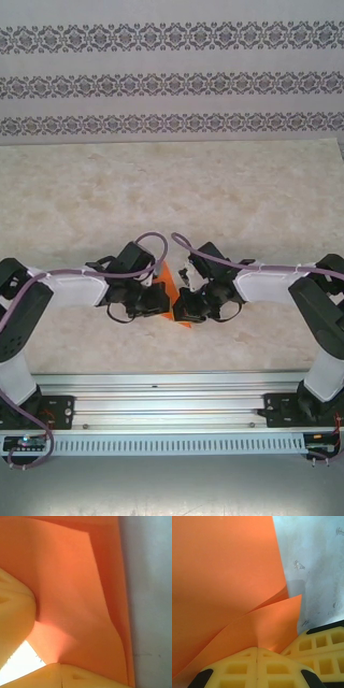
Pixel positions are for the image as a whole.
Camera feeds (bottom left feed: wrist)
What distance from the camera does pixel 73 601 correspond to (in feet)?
0.231

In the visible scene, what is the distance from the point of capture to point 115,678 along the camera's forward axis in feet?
0.251

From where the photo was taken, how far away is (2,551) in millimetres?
76

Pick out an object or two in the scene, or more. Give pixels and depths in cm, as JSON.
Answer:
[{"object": "paper", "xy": [51, 541], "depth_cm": 6.5}]

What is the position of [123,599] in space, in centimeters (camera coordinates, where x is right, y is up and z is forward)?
(1.0, 0.1, 6.3)

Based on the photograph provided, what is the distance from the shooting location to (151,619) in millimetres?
62

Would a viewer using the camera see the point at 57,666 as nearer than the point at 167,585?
No

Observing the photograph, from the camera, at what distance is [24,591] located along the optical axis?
76mm

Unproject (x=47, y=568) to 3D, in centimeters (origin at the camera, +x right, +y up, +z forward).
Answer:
(-1.2, 1.0, 7.0)

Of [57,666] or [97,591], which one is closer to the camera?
[97,591]

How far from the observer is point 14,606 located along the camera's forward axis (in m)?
0.072

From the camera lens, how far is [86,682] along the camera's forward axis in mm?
75

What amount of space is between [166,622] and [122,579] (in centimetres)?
1.5

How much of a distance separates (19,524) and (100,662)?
0.049m

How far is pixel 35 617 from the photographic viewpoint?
0.274 feet

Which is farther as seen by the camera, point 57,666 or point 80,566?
point 57,666

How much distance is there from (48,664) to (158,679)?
4.0 centimetres
